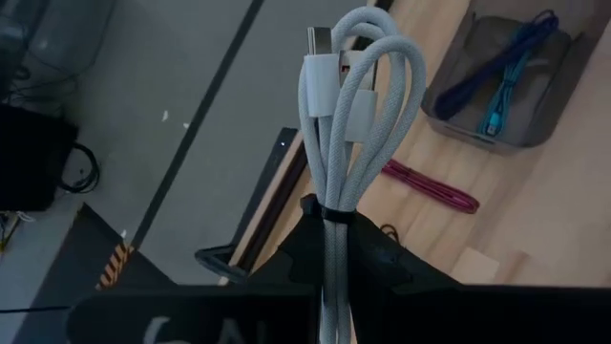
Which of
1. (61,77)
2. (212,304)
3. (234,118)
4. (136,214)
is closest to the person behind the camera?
(212,304)

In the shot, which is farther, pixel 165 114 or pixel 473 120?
pixel 165 114

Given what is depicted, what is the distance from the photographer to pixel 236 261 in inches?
19.61

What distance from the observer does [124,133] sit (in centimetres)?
191.9

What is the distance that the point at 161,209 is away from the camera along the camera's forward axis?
171.8cm

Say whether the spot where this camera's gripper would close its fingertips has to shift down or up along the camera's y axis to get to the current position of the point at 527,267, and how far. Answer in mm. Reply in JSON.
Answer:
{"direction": "down", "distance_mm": 93}

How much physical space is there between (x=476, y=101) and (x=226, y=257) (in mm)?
452

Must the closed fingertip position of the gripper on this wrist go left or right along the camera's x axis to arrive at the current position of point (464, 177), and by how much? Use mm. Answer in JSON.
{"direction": "right", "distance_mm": 199}

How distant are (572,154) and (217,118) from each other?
1550 mm

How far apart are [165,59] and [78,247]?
1297mm

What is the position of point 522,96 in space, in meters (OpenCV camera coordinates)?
(0.280, -0.103, 0.399)

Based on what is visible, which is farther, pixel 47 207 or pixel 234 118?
pixel 47 207

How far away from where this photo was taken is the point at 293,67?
153.8 cm

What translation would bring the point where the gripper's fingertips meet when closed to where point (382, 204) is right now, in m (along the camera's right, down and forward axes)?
(0.097, 0.023, 0.336)

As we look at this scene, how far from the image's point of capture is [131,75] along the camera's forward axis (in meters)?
1.974

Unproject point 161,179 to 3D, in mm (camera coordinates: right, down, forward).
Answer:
(-830, 23, 1751)

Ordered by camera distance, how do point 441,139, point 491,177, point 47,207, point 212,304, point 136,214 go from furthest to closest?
point 47,207
point 136,214
point 441,139
point 491,177
point 212,304

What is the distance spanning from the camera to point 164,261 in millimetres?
1658

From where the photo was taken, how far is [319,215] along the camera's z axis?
0.099m

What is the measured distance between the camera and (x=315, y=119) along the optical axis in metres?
0.099

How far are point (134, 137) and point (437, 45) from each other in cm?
190.6

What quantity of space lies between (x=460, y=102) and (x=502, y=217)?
0.530 feet

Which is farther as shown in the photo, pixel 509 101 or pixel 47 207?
pixel 47 207

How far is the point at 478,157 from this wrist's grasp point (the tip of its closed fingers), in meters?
0.372

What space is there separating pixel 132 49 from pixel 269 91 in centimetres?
112.8

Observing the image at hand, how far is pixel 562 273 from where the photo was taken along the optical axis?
0.359m

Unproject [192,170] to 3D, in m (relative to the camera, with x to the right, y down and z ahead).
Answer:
(-0.628, -0.024, 1.678)
